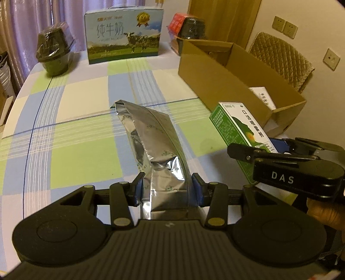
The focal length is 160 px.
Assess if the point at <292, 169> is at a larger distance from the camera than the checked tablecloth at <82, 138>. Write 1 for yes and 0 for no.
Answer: 0
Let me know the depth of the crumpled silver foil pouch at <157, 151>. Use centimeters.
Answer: about 12.0 centimeters
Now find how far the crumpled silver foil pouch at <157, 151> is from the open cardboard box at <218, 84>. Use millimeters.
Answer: about 288 millimeters
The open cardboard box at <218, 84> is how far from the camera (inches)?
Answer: about 13.6 inches
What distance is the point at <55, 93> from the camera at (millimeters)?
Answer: about 389 millimeters
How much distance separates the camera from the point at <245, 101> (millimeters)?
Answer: about 289 millimeters
